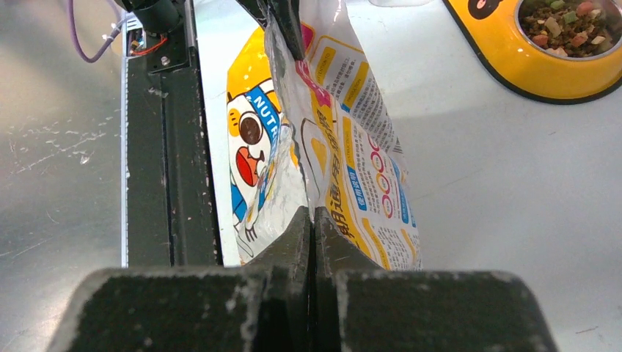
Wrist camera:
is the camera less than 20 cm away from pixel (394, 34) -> No.
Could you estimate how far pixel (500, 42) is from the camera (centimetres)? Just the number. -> 44.4
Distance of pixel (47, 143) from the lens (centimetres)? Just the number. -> 49.2
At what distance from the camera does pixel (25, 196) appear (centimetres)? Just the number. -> 46.2
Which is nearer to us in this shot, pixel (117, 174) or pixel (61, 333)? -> pixel (61, 333)
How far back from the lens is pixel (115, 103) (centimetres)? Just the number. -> 50.6
